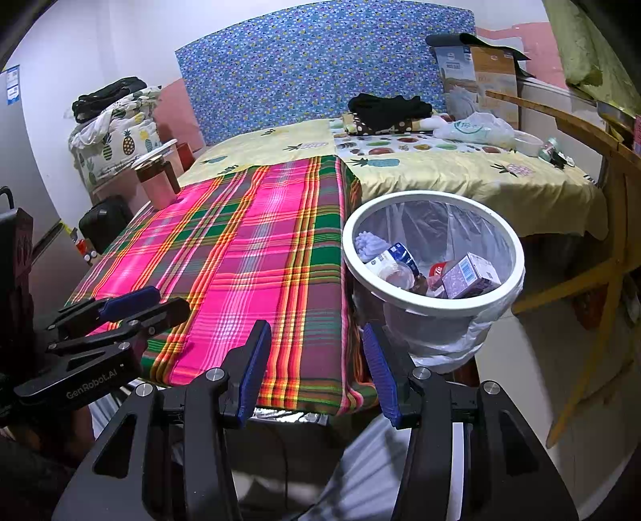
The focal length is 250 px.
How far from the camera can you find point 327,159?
539mm

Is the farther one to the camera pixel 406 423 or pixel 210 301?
pixel 210 301

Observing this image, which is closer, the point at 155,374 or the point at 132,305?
the point at 132,305

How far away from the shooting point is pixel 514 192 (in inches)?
20.12

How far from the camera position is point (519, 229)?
22.36 inches

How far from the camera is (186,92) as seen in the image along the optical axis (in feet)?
3.92

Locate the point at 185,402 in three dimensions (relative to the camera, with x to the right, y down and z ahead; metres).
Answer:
(-0.040, 0.043, 0.061)

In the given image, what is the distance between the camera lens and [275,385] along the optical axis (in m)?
0.18

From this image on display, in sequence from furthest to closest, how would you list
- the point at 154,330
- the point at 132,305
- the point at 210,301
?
the point at 210,301, the point at 132,305, the point at 154,330

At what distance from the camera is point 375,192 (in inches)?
24.15

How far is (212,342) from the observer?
8.72 inches

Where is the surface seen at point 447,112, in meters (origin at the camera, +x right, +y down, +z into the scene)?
(0.828, -0.952, 1.146)

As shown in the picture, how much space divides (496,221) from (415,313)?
0.21 m

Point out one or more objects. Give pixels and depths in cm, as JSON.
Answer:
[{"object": "purple carton", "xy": [470, 277], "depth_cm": 21.9}, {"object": "small blue-labelled bottle", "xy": [394, 256], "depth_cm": 28.1}]

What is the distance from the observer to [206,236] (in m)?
0.39

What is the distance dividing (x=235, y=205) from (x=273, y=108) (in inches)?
47.81

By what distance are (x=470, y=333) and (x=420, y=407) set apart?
0.606ft

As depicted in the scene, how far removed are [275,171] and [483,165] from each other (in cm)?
64.7
